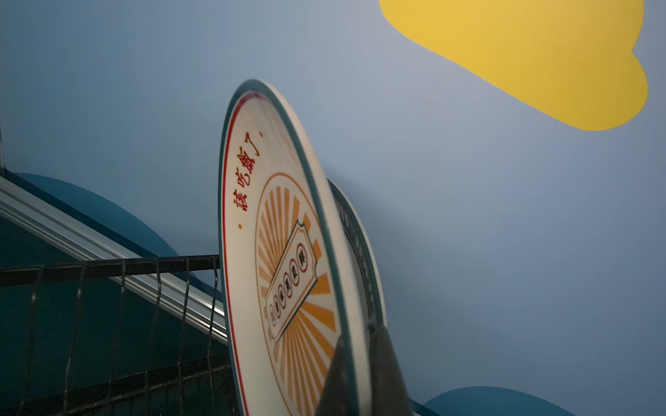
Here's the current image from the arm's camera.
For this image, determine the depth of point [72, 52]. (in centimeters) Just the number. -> 38.0
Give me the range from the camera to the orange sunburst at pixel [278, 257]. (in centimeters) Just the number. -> 18.7
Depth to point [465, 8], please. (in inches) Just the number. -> 9.3
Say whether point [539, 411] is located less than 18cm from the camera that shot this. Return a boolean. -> false
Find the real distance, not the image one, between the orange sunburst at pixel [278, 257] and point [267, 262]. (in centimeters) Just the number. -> 1.9
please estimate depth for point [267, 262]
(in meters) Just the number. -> 0.202
